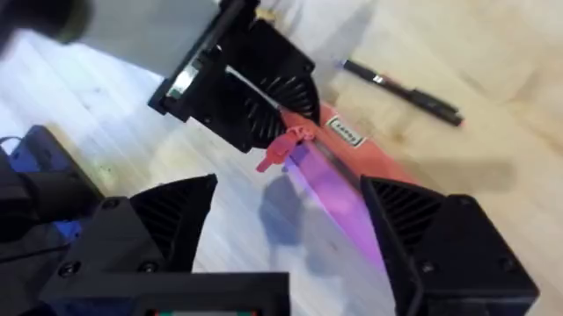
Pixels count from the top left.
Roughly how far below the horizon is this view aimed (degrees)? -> Approximately 76 degrees
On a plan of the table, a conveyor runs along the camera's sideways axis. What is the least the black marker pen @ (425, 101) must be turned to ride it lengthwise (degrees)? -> Approximately 30 degrees
